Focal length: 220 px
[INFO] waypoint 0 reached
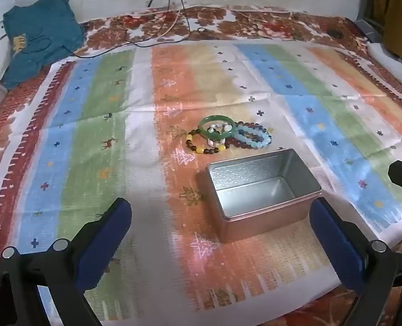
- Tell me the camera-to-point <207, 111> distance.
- ~47.5 cm
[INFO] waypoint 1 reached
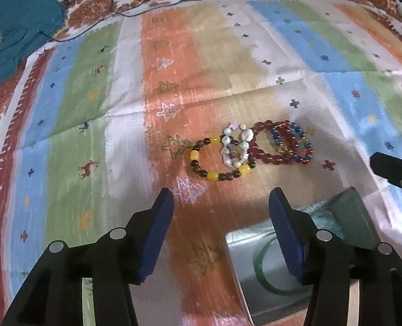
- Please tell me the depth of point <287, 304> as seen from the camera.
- ~18.6 cm
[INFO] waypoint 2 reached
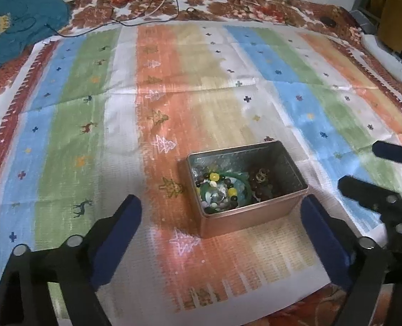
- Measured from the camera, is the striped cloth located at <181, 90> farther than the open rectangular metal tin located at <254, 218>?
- yep
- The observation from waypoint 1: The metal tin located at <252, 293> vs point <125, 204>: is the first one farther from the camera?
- nope
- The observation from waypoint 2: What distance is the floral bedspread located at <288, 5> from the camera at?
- ~85.4 cm
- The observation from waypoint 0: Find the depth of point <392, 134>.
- ~43.4 cm
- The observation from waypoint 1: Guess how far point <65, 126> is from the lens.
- ~33.5 cm
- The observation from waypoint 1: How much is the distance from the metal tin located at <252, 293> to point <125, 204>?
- ~17.9 cm
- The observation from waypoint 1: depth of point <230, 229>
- ~24.2 cm
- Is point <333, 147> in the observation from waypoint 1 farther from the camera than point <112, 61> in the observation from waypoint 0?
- nope
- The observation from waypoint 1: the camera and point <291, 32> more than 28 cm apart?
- yep
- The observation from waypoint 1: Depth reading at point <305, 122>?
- ~29.7 cm
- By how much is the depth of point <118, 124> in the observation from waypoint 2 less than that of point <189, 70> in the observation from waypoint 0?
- 22.3 cm
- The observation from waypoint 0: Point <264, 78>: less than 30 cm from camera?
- nope
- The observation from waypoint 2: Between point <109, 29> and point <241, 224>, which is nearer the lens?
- point <241, 224>
